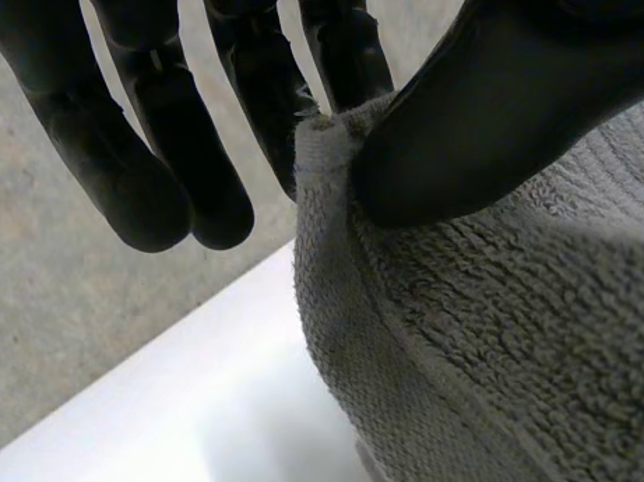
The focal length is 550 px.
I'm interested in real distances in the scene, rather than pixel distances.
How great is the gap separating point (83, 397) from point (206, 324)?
12.2 cm

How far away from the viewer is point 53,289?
17.47 inches

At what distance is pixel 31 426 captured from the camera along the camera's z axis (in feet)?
1.46

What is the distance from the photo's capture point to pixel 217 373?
0.35 meters

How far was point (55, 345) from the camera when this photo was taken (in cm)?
44.8

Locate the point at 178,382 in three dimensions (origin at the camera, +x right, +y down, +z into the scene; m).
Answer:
(-0.098, 0.096, 0.367)

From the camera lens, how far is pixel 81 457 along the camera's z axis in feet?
1.13

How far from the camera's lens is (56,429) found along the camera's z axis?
1.346ft

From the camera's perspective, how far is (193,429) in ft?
0.99

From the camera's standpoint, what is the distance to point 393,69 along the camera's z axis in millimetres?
528

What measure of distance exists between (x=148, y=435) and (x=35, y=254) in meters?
0.20

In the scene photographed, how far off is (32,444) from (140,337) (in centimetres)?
11.5

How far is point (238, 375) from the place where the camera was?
0.33 meters

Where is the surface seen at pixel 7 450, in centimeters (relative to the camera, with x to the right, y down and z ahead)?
(-25.4, 16.9, 42.9)

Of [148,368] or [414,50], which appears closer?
[148,368]

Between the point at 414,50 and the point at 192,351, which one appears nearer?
the point at 192,351

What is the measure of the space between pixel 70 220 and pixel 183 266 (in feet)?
0.33

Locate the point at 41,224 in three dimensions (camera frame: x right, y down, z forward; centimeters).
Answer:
(-22.7, -1.4, 43.6)

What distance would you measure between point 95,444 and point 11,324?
0.490 feet

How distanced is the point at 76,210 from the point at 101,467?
0.704 ft
